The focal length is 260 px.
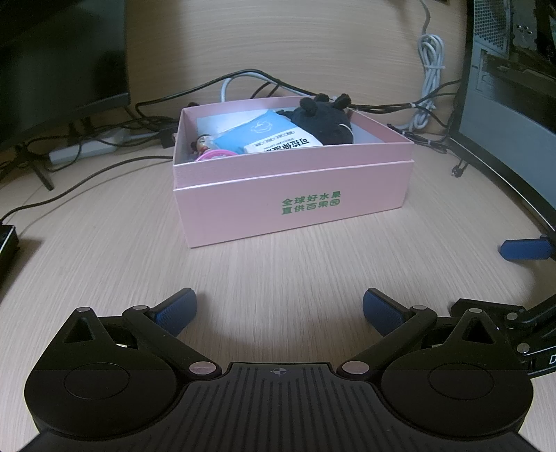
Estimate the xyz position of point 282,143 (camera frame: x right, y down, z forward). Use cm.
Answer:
(0.3, -6.9, 20.2)

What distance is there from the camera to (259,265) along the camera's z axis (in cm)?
17.9

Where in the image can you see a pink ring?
(213,154)

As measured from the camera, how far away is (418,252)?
7.34 inches

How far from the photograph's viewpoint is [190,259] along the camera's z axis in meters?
0.183

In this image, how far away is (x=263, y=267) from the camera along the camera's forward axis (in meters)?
0.178

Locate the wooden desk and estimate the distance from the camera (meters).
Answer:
(139,249), 0.189 meters

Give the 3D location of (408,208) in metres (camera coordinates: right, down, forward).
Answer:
(0.128, -0.020, 0.233)

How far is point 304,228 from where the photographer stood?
20.9 cm

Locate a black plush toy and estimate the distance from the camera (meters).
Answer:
(323, 119), 0.253 meters

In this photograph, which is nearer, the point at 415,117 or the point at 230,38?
the point at 230,38

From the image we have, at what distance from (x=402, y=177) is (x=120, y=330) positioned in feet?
0.746

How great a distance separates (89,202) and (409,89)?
53.8cm

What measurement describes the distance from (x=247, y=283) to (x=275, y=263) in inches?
0.98

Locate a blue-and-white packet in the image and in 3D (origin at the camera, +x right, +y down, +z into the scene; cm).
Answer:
(268, 135), at (-0.9, -7.9, 20.9)

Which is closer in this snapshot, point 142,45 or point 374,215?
point 374,215

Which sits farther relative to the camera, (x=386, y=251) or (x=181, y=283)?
(x=386, y=251)

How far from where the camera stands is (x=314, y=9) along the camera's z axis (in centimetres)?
30.5

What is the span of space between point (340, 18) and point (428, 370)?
1.538ft

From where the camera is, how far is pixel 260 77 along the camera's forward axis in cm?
34.4

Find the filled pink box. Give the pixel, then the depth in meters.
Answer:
[292, 201], 0.190 meters

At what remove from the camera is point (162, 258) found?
183 millimetres
